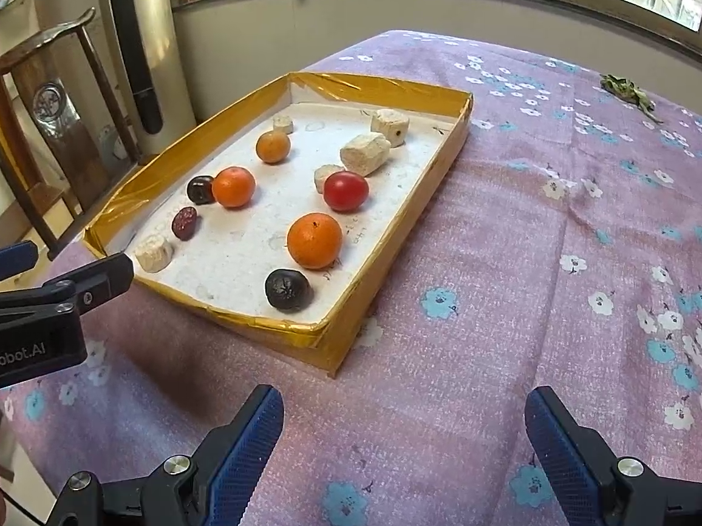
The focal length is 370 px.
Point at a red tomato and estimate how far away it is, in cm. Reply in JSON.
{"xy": [347, 190], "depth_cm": 25.7}
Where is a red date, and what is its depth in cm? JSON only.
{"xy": [185, 224], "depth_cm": 24.6}
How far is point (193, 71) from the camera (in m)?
1.578
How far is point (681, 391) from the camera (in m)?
0.179
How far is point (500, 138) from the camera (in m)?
0.358
